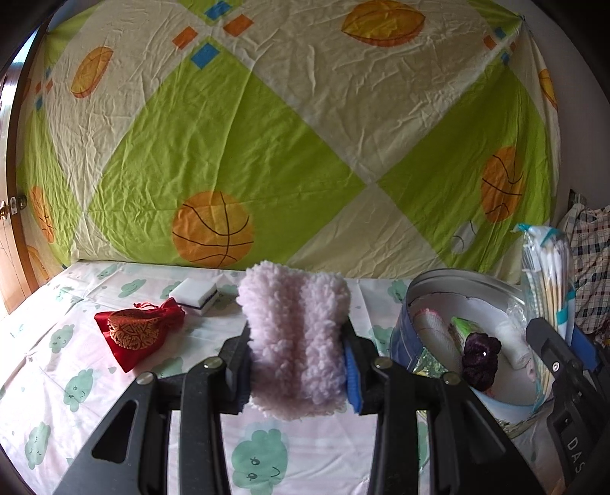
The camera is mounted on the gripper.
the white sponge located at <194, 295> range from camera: 30 centimeters
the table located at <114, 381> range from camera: 17 centimeters
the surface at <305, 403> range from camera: 8 centimeters
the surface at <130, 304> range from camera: 30 centimeters
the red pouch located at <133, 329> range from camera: 21 centimeters
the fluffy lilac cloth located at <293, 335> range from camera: 9 centimeters
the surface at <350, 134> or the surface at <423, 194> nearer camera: the surface at <350, 134>
